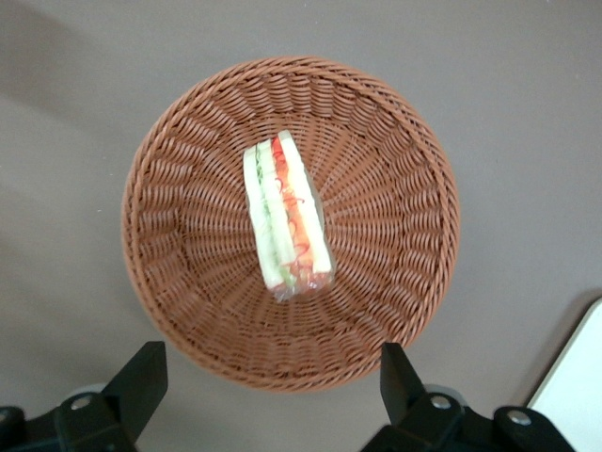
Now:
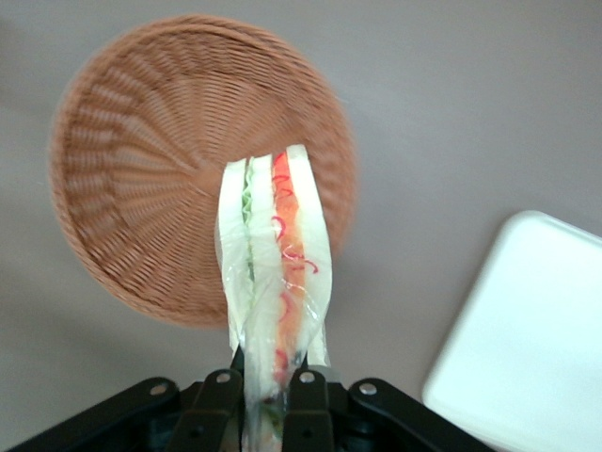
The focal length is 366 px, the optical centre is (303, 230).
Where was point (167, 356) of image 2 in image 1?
[214, 408]
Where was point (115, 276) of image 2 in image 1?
[178, 324]
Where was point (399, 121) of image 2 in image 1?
[489, 183]
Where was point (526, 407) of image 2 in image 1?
out of view
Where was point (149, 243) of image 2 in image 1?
[212, 287]
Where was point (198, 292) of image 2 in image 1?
[264, 346]
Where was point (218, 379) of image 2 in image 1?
on the gripper
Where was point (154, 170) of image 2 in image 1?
[229, 210]
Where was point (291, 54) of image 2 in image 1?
[404, 109]
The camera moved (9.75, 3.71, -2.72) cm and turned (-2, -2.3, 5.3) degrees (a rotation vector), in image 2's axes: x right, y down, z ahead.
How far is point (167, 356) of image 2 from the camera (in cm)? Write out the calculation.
In image 1: (214, 408)
Lens distortion: small
Without the rotation = (214, 408) rotated by (2, 2.3, -5.3) degrees = (246, 398)
Parallax in x = 246 - 167 = 79 px
Pixels from centre = 246 - 303 = -57 px
Depth = (focal length * move right - pixels from centre * move ahead) / parallax = (366 * 9.75 - (-57) * (-2.72)) / 79 = (3568.5 - 155.04) / 79 = 3413.46 / 79 = 43.2 cm
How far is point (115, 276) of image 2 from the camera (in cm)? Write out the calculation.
In image 1: (178, 324)
Lens distortion: small
Without the rotation = (178, 324) rotated by (2, 2.3, -5.3) degrees = (204, 320)
Parallax in x = 204 - 115 = 89 px
Pixels from centre = 204 - 303 = -99 px
Depth = (focal length * move right - pixels from centre * move ahead) / parallax = (366 * 9.75 - (-99) * (-2.72)) / 89 = (3568.5 - 269.28) / 89 = 3299.22 / 89 = 37.1 cm
